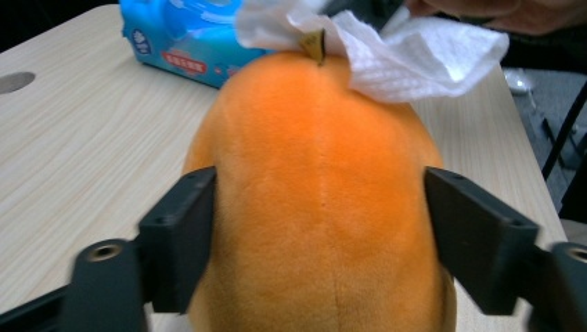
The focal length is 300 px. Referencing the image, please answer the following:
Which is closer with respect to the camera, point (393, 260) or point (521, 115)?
point (393, 260)

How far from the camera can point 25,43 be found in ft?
1.337

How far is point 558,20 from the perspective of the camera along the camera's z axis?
0.183 metres

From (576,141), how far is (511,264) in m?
1.500

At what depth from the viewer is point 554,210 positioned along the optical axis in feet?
0.623

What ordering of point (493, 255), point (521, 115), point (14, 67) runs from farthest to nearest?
point (521, 115), point (14, 67), point (493, 255)

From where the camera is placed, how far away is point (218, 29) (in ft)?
0.858

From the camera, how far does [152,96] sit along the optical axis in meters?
0.299

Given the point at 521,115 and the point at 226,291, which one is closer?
the point at 226,291

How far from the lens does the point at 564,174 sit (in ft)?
3.410

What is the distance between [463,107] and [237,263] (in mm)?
266

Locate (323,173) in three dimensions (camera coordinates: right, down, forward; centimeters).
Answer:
(0.7, 0.2, 7.6)

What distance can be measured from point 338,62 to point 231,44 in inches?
7.18

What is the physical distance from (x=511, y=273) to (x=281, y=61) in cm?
8.2

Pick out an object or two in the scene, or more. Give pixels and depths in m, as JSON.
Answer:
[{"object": "plush", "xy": [326, 201], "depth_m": 0.073}]

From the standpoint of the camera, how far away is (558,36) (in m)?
0.198

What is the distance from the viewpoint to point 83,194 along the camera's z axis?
215 millimetres

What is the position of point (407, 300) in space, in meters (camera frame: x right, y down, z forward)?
(0.026, 0.031, 0.069)
